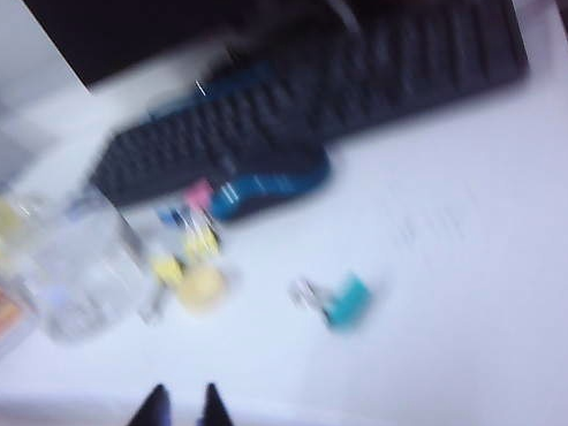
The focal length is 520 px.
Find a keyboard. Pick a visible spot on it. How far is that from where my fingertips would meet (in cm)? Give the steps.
Where the fingertips would meet: at (189, 391), depth: about 9.6 cm
Keyboard: at (332, 85), depth: about 43.8 cm
Forward = object depth - fingertip depth = 43.8 - 9.6 = 34.2 cm
Right of the fingertips: about 8.8 cm
Down from the fingertips: about -12.2 cm
Total distance = sqrt(forward^2 + right^2 + down^2) = sqrt(34.2^2 + 8.8^2 + (-12.2)^2) = 37.4 cm
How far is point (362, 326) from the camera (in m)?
0.26
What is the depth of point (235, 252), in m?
0.36
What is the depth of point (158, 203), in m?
0.49
